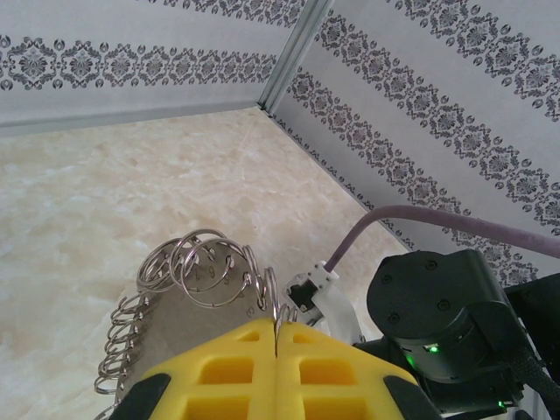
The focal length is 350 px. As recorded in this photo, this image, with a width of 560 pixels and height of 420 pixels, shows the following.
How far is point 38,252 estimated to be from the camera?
0.35m

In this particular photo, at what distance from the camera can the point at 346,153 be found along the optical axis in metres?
0.79

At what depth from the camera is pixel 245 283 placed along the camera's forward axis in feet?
0.39

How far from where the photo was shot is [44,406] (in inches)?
10.69

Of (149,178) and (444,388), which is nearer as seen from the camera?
(444,388)

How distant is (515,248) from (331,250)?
0.37m

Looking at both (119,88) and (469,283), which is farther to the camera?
(119,88)

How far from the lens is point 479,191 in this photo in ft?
2.13

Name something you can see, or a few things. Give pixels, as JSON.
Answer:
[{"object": "keyring", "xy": [206, 262]}]

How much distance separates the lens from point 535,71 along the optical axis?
0.55 metres

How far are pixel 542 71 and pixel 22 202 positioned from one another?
0.76 metres

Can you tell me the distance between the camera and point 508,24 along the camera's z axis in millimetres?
552

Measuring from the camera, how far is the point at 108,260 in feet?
1.24

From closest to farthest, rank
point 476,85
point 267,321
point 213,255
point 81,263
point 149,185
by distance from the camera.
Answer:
point 267,321, point 213,255, point 81,263, point 149,185, point 476,85

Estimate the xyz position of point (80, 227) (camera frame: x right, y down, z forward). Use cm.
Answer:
(-22.0, 1.7, 39.0)

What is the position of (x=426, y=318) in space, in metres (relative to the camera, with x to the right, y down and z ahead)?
(0.081, 0.056, 0.181)

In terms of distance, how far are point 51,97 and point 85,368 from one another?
0.38 metres

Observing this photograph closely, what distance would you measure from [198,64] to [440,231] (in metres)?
0.58
